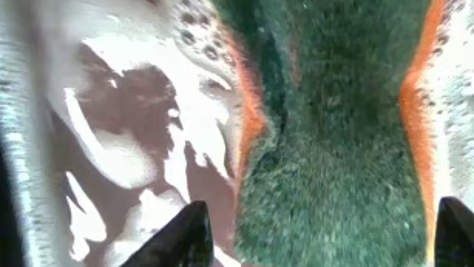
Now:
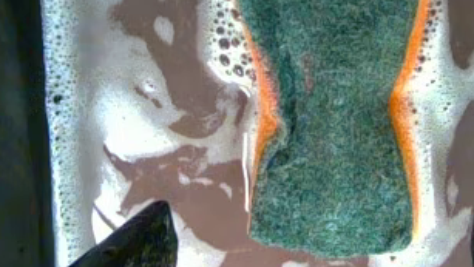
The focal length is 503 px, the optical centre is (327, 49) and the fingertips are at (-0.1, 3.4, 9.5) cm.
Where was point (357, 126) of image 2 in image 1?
[359, 129]
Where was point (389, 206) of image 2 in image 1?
[399, 221]
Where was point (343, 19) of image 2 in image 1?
out of view
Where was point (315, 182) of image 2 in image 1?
[309, 195]
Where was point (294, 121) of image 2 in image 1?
[283, 118]
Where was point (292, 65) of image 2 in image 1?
[277, 50]
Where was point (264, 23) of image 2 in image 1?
[236, 1]
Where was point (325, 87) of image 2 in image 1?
[316, 82]
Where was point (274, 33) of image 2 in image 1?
[250, 11]
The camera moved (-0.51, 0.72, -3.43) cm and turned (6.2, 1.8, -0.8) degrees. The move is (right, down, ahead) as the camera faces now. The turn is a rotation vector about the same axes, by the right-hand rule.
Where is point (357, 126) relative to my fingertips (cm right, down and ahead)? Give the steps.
Same point in image 1: (359, 129)
Lens distortion: small
Without the rotation = (359, 129) rotated by (-6.2, -1.8, 0.8) degrees = (342, 186)
Parallax in y = 186 − 126 = 60 px
Pixels from centre = 186 − 49 = 137 px
Depth = (focal length × move down − pixels from centre × move ahead) ÷ parallax = (503 × 0.72 − 137 × (-3.43)) ÷ 60 = (362.16 − (-469.91)) ÷ 60 = 832.07 ÷ 60 = 13.9 cm
Right of the camera = (x − centre x) × depth ÷ focal length = (357 − 327) × 13.9 ÷ 503 = 0.8 cm
Down from the camera = (y − centre y) × depth ÷ focal length = (126 − 49) × 13.9 ÷ 503 = 2.1 cm
From the fingertips = (right, down, depth) − fingertips = (0.8, 2.1, 13.9) − (-0.1, 3.4, 9.5) = (0.9, -1.3, 4.4) cm
Would the fingertips close on that exact spot? no
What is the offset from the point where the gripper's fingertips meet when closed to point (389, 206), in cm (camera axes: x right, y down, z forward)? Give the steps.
Same point in image 1: (399, 221)
Lens distortion: small
Without the rotation = (399, 221) rotated by (-6.2, -1.8, 0.8) degrees = (383, 284)
Parallax in y = 284 − 206 = 78 px
Pixels from centre = 284 − 49 = 235 px
Depth = (focal length × move down − pixels from centre × move ahead) ÷ parallax = (503 × 0.72 − 235 × (-3.43)) ÷ 78 = (362.16 − (-806.05)) ÷ 78 = 1168.21 ÷ 78 = 15.0 cm
Right of the camera = (x − centre x) × depth ÷ focal length = (389 − 327) × 15.0 ÷ 503 = 1.8 cm
Down from the camera = (y − centre y) × depth ÷ focal length = (206 − 49) × 15.0 ÷ 503 = 4.7 cm
From the fingertips = (right, down, depth) − fingertips = (1.8, 4.7, 15.0) − (-0.1, 3.4, 9.5) = (1.9, 1.3, 5.5) cm
Would the fingertips close on that exact spot? no
